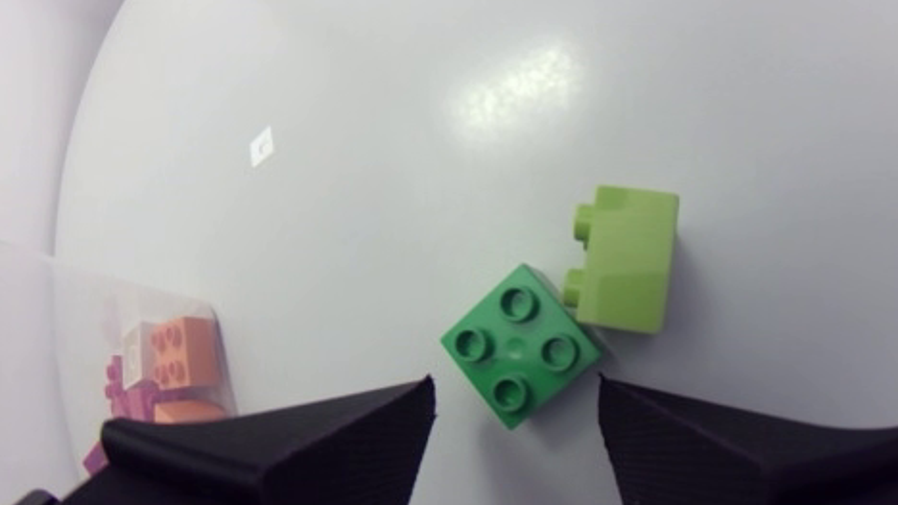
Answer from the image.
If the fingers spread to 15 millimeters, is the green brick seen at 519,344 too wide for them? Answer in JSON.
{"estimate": true}

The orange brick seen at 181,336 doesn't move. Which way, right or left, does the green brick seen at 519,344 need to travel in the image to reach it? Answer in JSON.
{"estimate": "left"}

